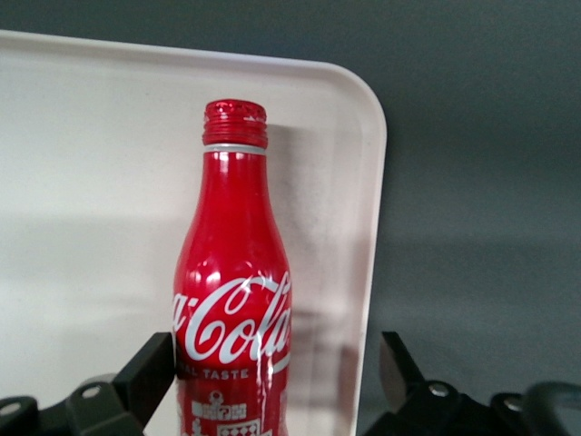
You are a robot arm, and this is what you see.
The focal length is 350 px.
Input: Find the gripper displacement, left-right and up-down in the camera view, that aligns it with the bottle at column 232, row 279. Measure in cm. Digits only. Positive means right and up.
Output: -1.3, +3.4
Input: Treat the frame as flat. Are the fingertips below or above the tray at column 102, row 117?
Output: below
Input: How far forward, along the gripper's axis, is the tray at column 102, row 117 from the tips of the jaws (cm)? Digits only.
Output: 4.1
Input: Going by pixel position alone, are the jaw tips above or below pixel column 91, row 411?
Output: above
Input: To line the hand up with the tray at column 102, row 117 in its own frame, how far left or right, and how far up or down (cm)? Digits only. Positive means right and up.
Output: -9.2, +10.2
